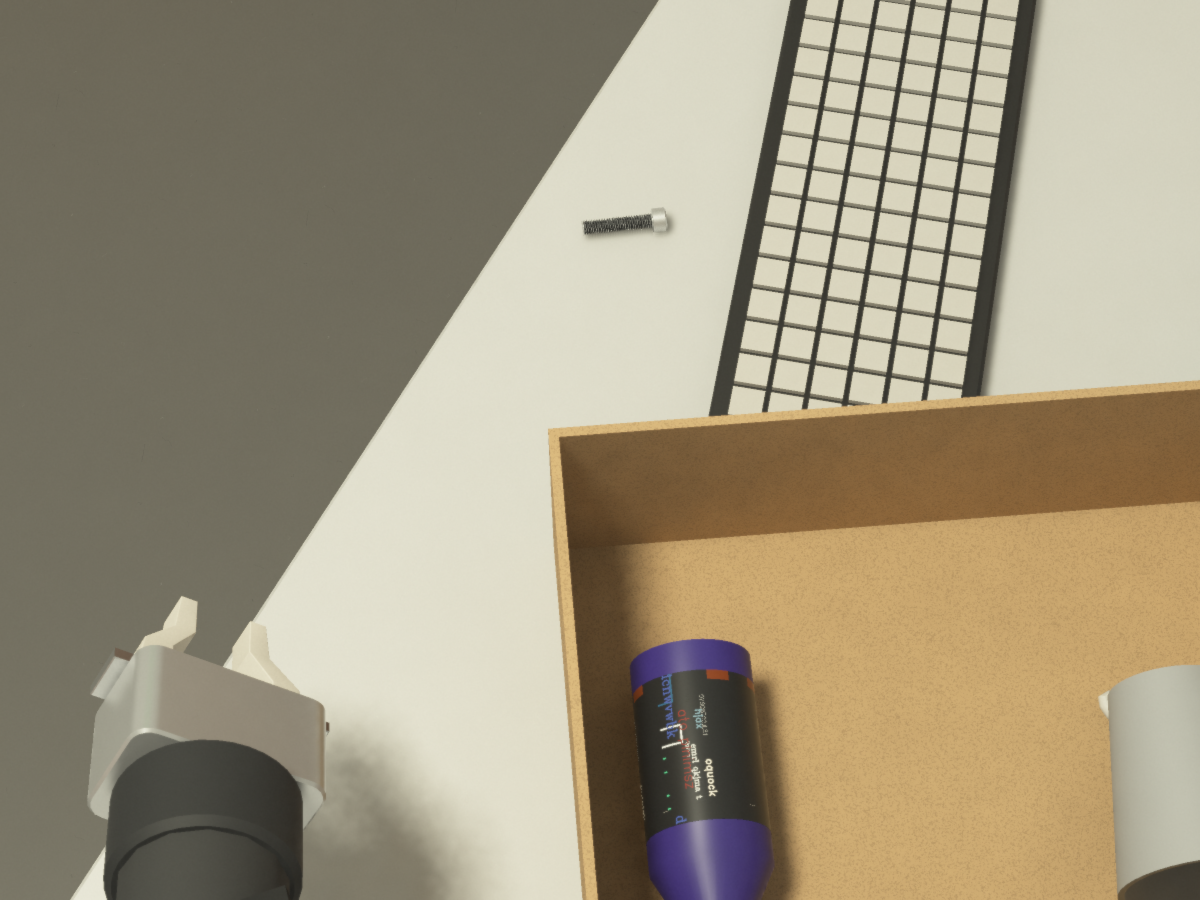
the keyboard at [877, 206] range from camera: 1.31 m
estimated 3D distance, the keyboard at [877, 206] to the bolt at [628, 222]: 0.13 m
Euclidean distance the point at [976, 302] to the point at [575, 152]: 0.23 m
